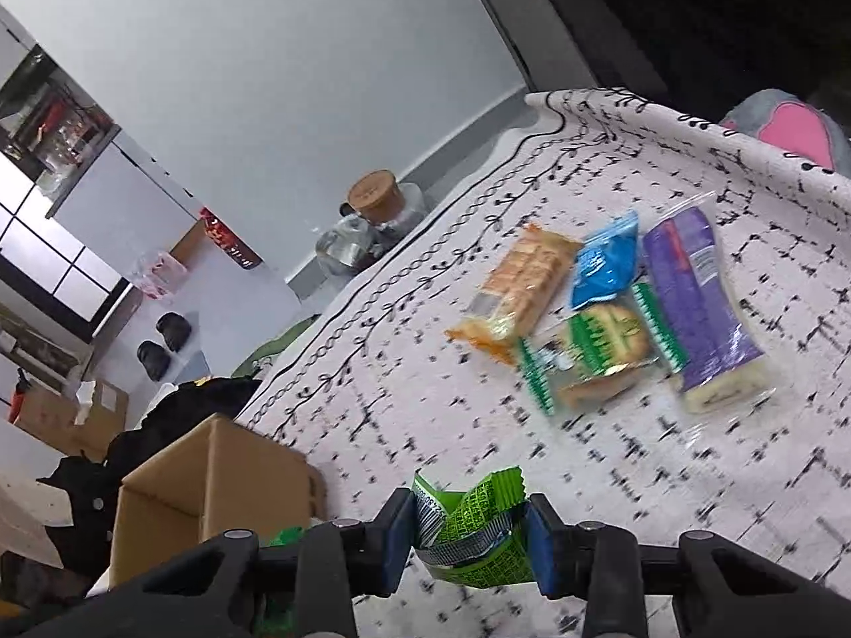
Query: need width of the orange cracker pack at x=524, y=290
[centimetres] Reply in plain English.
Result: The estimated width of the orange cracker pack at x=524, y=290 is 4.3 cm.
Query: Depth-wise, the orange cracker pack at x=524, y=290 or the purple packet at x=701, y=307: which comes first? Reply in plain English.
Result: Between the orange cracker pack at x=524, y=290 and the purple packet at x=701, y=307, the one that comes first in depth is the purple packet.
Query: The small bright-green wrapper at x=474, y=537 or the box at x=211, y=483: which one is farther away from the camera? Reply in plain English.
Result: Comparing how far the small bright-green wrapper at x=474, y=537 and the box at x=211, y=483 are from the camera, the farther is the box.
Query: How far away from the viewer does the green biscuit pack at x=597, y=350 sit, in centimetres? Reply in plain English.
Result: Seen from the camera, the green biscuit pack at x=597, y=350 lies at a depth of 25.0 cm.
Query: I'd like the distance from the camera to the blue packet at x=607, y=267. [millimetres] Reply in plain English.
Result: The z-distance from the camera to the blue packet at x=607, y=267 is 269 mm.
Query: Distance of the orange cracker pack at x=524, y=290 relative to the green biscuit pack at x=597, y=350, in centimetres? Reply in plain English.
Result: The vector from the green biscuit pack at x=597, y=350 to the orange cracker pack at x=524, y=290 has a length of 6.6 cm.
